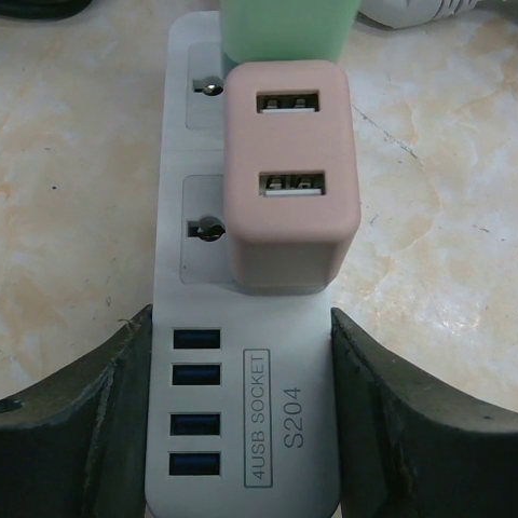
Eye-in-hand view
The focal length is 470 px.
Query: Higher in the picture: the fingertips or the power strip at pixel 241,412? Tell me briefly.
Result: In the picture, the fingertips appear higher than the power strip at pixel 241,412.
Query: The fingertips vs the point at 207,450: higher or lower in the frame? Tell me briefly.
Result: In the frame, the fingertips appear higher than the point at 207,450.
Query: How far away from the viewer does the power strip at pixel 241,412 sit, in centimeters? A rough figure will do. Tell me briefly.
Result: Its depth is about 12 cm.
